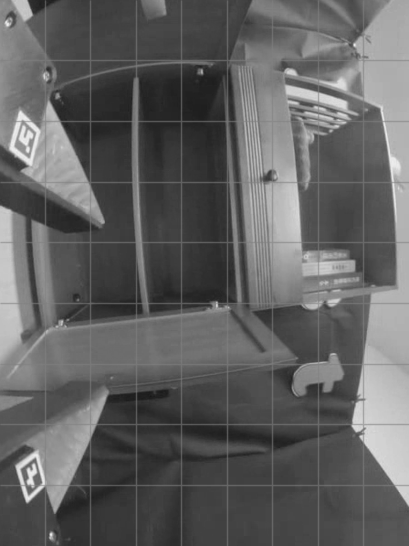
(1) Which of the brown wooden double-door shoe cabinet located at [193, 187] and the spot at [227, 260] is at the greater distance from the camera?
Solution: The brown wooden double-door shoe cabinet located at [193, 187]
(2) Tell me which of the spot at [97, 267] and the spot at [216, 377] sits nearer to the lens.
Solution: The spot at [216, 377]
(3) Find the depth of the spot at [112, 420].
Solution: 99.2 centimeters
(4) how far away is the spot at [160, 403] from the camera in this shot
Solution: 100.7 centimeters
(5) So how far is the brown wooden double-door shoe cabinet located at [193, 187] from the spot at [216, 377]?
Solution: 68.4 centimeters
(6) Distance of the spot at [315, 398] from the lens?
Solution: 115.5 centimeters
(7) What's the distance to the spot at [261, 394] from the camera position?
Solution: 108.3 centimeters
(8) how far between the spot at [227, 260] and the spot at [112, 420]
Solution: 81.9 centimeters
